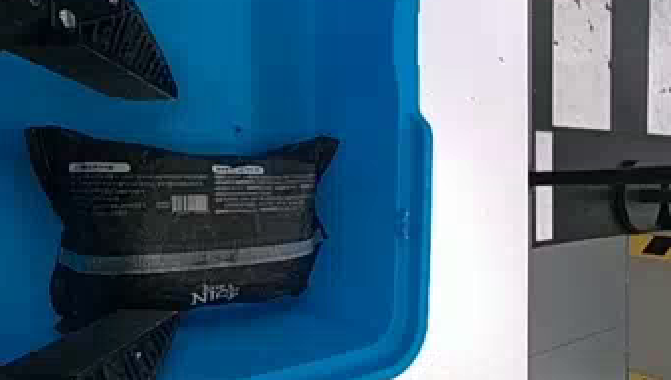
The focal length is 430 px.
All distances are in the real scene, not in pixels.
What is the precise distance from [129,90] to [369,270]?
0.134 m

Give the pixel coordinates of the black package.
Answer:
(189, 218)

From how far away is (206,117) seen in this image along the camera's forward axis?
0.718ft

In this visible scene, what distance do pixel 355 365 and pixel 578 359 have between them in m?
1.942

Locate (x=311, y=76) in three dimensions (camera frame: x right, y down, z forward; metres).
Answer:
(-0.014, -0.065, 0.249)

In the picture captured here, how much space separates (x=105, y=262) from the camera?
0.168m

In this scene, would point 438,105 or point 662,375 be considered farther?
point 662,375

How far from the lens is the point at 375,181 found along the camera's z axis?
8.41 inches

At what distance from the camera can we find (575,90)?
67.47 inches

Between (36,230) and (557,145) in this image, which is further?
(557,145)

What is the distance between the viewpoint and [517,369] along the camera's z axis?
0.351m

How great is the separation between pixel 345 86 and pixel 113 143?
11.7cm

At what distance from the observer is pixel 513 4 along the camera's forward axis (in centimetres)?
34.9

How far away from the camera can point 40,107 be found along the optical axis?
181 mm

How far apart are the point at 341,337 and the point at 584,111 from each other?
1885 millimetres

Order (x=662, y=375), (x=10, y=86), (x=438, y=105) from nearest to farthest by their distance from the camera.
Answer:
(x=10, y=86) → (x=438, y=105) → (x=662, y=375)

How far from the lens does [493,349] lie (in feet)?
1.101

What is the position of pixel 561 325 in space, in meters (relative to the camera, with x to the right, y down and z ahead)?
(0.887, 0.535, 1.677)
